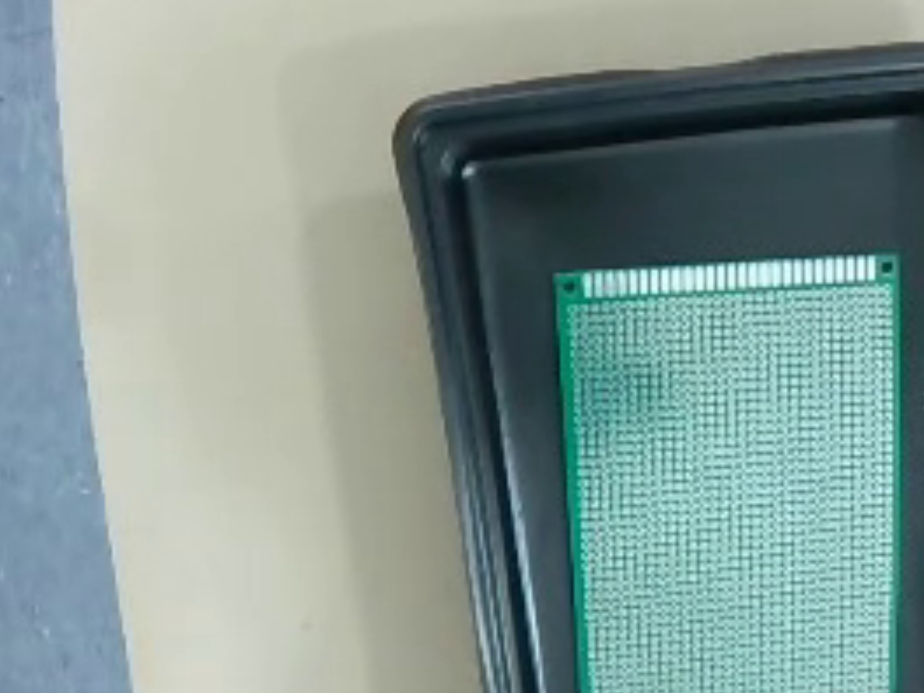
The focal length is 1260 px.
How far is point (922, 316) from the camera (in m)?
0.28
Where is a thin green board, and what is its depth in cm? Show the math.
Position in the image: (726, 386)
Edge pixels: (572, 515), (897, 496)
Size in pixels = sqrt((897 - 572)^2 + (515 - 496)^2) = 326 px
True size: about 7.8 cm
Distance from the camera = focal length * true size / size in pixels = 1260 * 7.8 / 326 = 30.1 cm
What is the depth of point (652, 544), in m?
0.29
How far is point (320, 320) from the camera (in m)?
0.28
